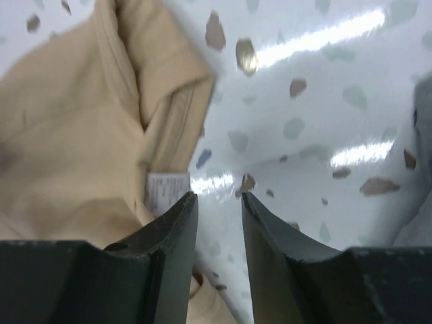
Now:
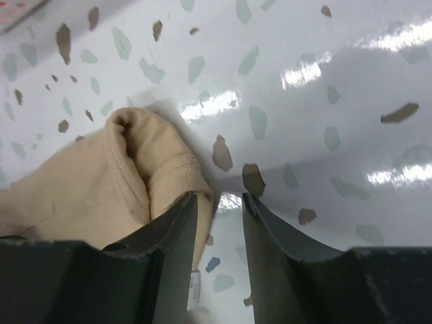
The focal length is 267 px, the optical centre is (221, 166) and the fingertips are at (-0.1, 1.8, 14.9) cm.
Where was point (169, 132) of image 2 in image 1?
[163, 15]
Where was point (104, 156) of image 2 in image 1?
[94, 39]
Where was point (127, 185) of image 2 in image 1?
[119, 71]
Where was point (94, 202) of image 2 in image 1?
[77, 105]
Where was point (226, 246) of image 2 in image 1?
[218, 136]
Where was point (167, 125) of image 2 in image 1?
[161, 6]
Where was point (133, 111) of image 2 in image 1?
out of view
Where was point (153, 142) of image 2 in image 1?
[146, 27]
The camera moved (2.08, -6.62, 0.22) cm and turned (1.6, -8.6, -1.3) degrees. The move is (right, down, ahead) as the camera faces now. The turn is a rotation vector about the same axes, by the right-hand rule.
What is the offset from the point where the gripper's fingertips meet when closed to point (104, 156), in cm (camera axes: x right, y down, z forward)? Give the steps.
Same point in image 1: (94, 39)
Lens distortion: small
With the camera's turn undone = (94, 39) rotated by (-1.6, 8.6, 1.3) degrees = (144, 53)
Parallax in y = 53 − 156 = -103 px
Pixels from centre = 53 − 166 = -113 px
Depth = (focal length × move down − pixels from centre × move ahead) / parallax = (267 × (-6.62) − (-113) × 0.22) / (-103) = (-1767.54 − (-24.86)) / (-103) = -1742.68 / (-103) = 16.9 cm
Right of the camera = (x − centre x) × depth / focal length = (104 − 221) × 16.9 / 267 = -7.4 cm
Down from the camera = (y − centre y) × depth / focal length = (156 − 166) × 16.9 / 267 = -0.6 cm
From the fingertips = (right, down, depth) − fingertips = (-7.4, -0.6, 16.9) − (-0.1, 1.8, 14.9) = (-7.3, -2.4, 2.0) cm
Would the fingertips close on that exact spot? no
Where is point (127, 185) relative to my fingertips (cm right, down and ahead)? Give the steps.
Same point in image 1: (119, 71)
Lens distortion: small
With the camera's turn undone = (119, 71) rotated by (-1.6, 8.6, 1.3) degrees = (165, 81)
Parallax in y = 81 − 185 = -104 px
Pixels from centre = 81 − 166 = -85 px
Depth = (focal length × move down − pixels from centre × move ahead) / parallax = (267 × (-6.62) − (-85) × 0.22) / (-104) = (-1767.54 − (-18.7)) / (-104) = -1748.84 / (-104) = 16.8 cm
Right of the camera = (x − centre x) × depth / focal length = (127 − 221) × 16.8 / 267 = -5.9 cm
Down from the camera = (y − centre y) × depth / focal length = (185 − 166) × 16.8 / 267 = 1.2 cm
From the fingertips = (right, down, depth) − fingertips = (-5.9, 1.2, 16.8) − (-0.1, 1.8, 14.9) = (-5.8, -0.6, 1.9) cm
Would the fingertips close on that exact spot? no
